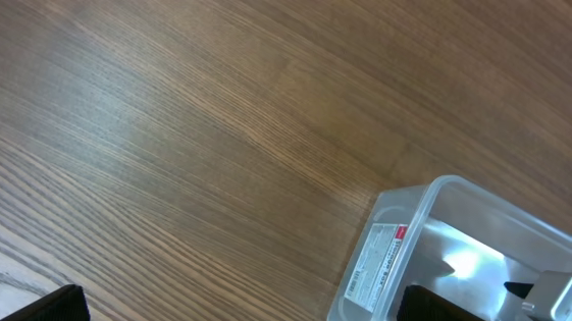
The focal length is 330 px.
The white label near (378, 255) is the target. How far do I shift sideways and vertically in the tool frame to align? Right: 12.1 cm, then down: 11.8 cm.
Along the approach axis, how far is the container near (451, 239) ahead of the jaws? 24.1 cm.
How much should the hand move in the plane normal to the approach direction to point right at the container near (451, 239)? Right: 23.6 cm, then down: 15.2 cm.
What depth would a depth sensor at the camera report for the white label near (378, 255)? 30.0 cm.
